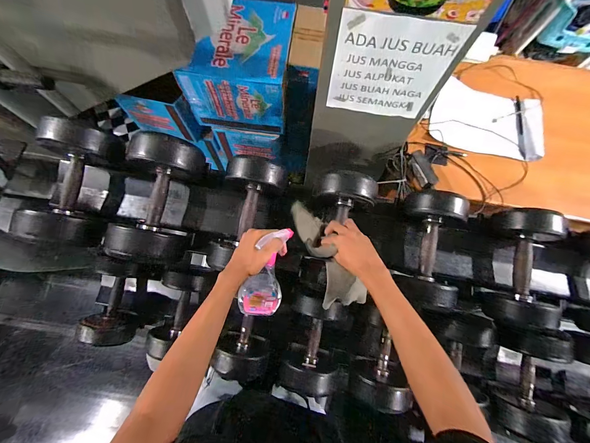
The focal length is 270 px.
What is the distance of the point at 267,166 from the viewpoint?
0.58 m

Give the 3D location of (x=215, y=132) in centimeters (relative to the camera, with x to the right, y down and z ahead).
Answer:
(-32.5, -36.6, 110.6)

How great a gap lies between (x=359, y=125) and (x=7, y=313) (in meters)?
1.78

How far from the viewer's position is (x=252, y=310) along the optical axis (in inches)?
21.62

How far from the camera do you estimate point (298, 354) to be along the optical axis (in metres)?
0.79

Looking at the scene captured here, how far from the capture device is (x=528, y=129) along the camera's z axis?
0.81 metres

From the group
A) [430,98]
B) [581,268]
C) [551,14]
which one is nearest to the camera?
[430,98]

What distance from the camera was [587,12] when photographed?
1238mm

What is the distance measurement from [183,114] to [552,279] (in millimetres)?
1256

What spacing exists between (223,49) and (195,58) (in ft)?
0.36

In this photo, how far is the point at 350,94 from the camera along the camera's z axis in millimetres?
590

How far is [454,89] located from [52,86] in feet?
4.29

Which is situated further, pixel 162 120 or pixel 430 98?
pixel 162 120

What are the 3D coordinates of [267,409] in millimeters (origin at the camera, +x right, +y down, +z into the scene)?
(-58, 402, 578)

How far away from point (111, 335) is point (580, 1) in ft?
7.51

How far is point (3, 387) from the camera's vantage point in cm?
125.8

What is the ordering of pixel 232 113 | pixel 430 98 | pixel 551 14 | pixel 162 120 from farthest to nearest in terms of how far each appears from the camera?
pixel 551 14 > pixel 162 120 > pixel 232 113 > pixel 430 98

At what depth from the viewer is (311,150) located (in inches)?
31.25

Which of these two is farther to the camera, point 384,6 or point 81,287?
point 81,287

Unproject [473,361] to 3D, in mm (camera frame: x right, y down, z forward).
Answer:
(564, 441, 853)

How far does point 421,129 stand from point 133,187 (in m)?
0.83

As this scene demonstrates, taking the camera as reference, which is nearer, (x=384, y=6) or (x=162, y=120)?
(x=384, y=6)

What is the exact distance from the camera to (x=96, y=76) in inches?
38.40
